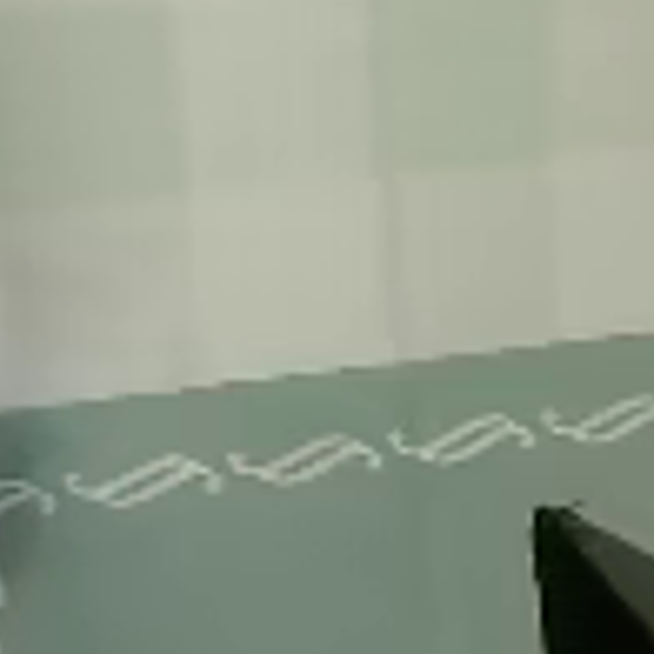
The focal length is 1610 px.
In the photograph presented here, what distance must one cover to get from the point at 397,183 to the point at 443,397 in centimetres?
4.8

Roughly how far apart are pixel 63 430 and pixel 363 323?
67 millimetres

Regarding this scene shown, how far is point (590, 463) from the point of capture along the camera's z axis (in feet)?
1.18

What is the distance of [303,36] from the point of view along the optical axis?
326 millimetres

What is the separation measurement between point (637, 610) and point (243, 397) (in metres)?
0.24

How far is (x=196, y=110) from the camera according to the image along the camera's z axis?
0.32m

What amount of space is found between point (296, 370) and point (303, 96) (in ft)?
0.19

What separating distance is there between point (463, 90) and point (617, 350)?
68 millimetres

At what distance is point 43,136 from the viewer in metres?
0.32

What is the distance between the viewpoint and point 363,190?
13.19 inches

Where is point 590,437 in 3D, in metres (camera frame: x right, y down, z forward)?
(0.058, 0.024, 0.357)

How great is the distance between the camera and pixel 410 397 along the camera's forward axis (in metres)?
0.35

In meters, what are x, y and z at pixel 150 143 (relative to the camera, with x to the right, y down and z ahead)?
(-0.036, -0.037, 0.323)

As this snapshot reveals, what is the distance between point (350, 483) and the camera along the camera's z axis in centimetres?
34.6

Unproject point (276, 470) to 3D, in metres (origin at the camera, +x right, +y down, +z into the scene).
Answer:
(-0.011, 0.031, 0.342)

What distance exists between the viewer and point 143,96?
0.32 metres

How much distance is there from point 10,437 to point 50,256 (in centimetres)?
3.8

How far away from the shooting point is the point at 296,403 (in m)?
0.34
